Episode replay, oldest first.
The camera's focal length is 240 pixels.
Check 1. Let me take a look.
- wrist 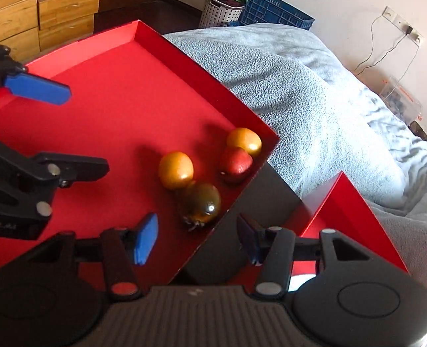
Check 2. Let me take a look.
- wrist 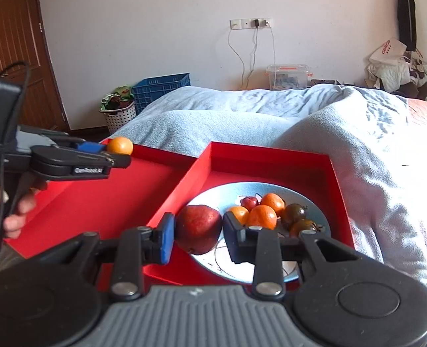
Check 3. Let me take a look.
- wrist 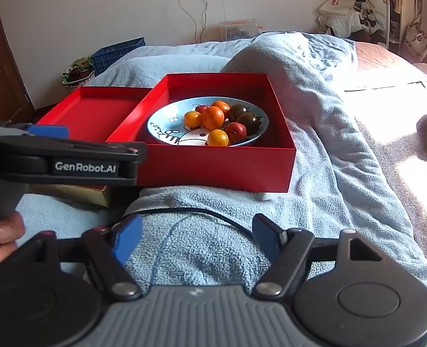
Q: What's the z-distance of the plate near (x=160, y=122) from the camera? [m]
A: 0.426
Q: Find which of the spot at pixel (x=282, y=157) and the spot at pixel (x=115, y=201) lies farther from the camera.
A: spot at pixel (x=115, y=201)
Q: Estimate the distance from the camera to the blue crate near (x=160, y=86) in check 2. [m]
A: 1.855
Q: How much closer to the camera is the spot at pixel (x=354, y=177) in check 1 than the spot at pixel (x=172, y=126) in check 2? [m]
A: 0.155
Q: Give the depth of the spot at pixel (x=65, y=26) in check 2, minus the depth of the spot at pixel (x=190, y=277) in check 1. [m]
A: 1.641
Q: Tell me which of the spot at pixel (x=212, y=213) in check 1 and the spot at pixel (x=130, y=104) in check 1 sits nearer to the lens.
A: spot at pixel (x=212, y=213) in check 1
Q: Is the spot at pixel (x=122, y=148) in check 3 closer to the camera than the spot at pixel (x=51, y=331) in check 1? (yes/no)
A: No
